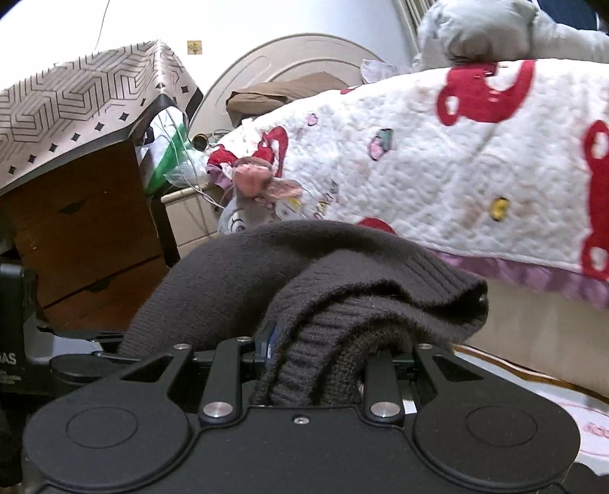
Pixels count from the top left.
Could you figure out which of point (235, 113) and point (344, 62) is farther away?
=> Point (344, 62).
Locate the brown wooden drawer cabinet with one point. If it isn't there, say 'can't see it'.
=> (84, 236)
